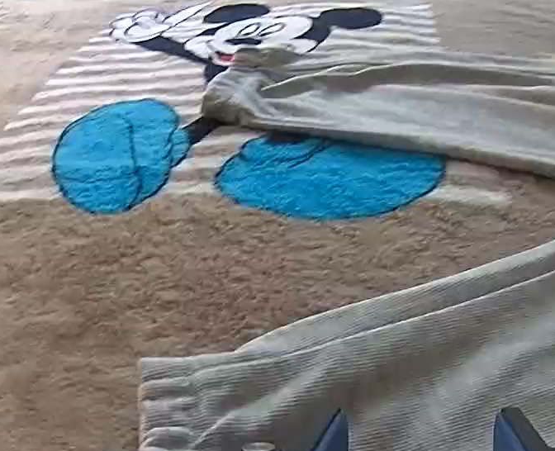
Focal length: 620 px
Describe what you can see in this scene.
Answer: A pair of beige-grey ribbed trousers lies across a fuzzy tan blanket or rug. The fabric beneath has pale stripes and a cartoon mouse with large blue shoes. Two dark gripper tips show at the bottom edge.
Point (249, 396) nearer to the lens than point (528, 152)? (Y/N)
Answer: Y
Need depth of the cartoon-mouse blanket at (7, 244) from the camera. Roughly is fine. Write numbers in words.
Answer: Twenty-seven centimetres
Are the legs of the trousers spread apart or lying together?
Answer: Spread apart
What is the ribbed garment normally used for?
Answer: It is worn to cover the legs.
